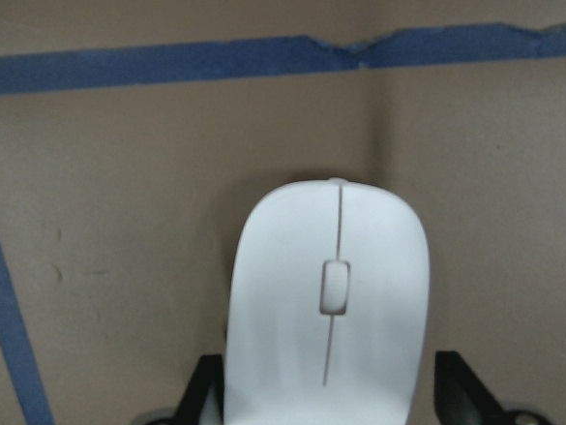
- At what distance from the camera does the mouse seen at (326, 305) appear? Tell me briefly.
- Its depth is about 0.128 m.
- What is the true 3D distance from the surface at (236, 231) to the mouse seen at (326, 305)? Tell me briefly.
- My estimate is 0.037 m.
- how far away is the surface at (94, 380) from the camera in this shot
Tell me briefly.
- 0.160 m.
- The surface at (9, 290) is how far from the surface at (359, 163)? Tell me briefly.
- About 0.119 m, straight-line.
- For the log: distance between the surface at (483, 222) and the surface at (384, 146)? Tell me briefly.
- approx 0.042 m
- What is the distance between the camera and the surface at (359, 163)? Tell me briefly.
- It's roughly 0.137 m from the lens.
